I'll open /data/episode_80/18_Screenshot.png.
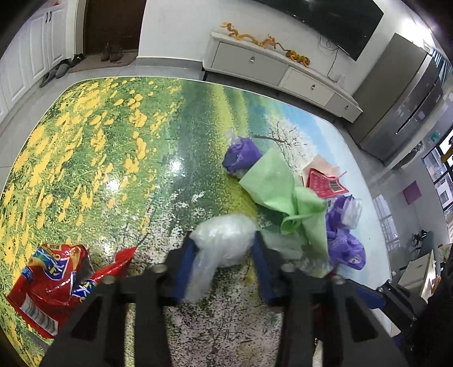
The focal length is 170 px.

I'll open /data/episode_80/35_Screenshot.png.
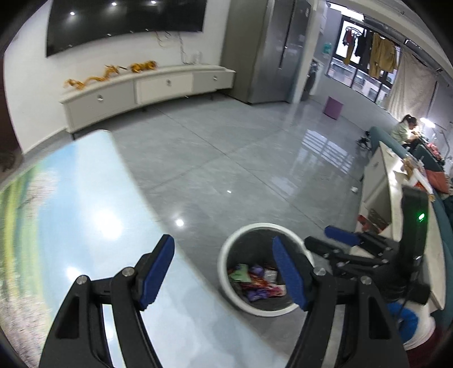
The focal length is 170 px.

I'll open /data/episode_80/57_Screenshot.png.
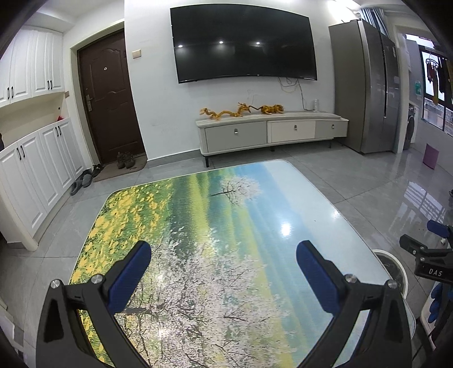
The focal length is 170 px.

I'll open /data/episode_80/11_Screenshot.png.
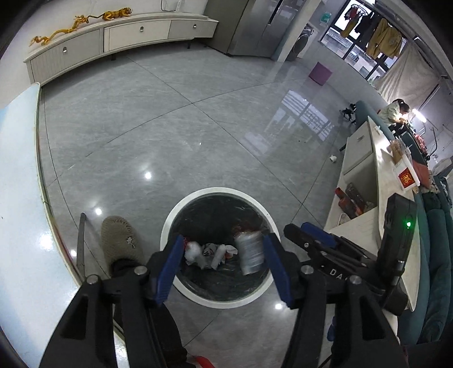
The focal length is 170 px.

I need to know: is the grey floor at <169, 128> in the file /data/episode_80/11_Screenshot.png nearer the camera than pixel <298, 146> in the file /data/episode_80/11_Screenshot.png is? Yes
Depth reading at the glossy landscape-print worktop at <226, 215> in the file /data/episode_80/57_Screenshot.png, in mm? About 351 mm
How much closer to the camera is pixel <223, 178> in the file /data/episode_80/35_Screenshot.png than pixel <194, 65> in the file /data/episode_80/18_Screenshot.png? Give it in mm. 295 mm
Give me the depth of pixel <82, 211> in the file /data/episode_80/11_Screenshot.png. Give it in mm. About 472 mm
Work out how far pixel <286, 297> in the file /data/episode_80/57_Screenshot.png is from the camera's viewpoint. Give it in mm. About 193 mm
